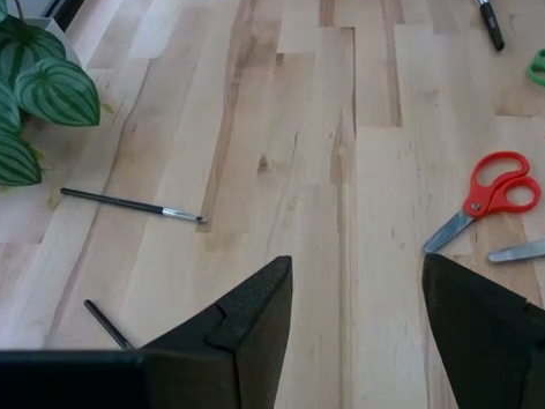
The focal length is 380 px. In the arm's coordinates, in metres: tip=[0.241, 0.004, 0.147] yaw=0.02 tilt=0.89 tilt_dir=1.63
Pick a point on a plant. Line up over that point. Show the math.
Plant: pixel (15, 75)
Spot straight below the gripper: (356, 358)
Error right in the image: about -0.273 m
Error up in the image: about 0.211 m
Image right, in the arm's axes = (cos(yaw), sin(yaw)) = (cos(0.02), sin(0.02)) = (1.000, 0.020)
Image up, in the arm's axes = (-sin(yaw), cos(yaw)) = (-0.020, 1.000)
Move = error right * image right + error up * image up = -0.273 * (1.000, 0.020) + 0.211 * (-0.020, 1.000) = (-0.277, 0.206) m
Target = tip + move = (0.241, 0.004) + (-0.277, 0.206) = (-0.036, 0.210) m
Length of the move = sqrt((-0.277)^2 + 0.206^2) = 0.345 m
Lined up before moving (within 0.02 m)? 0.345 >= 0.02, so no
